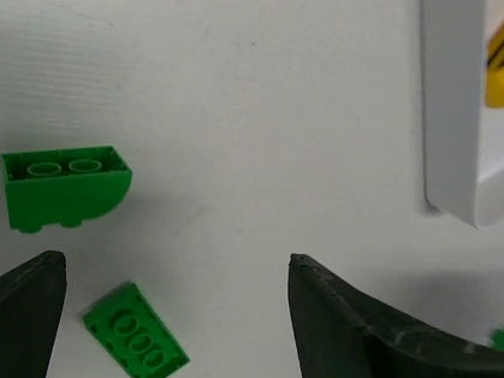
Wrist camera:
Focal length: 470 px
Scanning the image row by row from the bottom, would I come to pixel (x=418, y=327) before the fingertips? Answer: yes
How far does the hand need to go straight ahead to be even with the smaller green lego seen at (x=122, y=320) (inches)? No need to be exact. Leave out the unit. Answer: 1
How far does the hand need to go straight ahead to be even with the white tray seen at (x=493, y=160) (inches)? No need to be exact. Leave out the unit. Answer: 6
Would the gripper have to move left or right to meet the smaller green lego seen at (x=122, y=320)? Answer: left
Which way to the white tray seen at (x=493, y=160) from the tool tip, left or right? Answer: right
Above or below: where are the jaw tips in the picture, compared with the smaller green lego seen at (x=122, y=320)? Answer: above
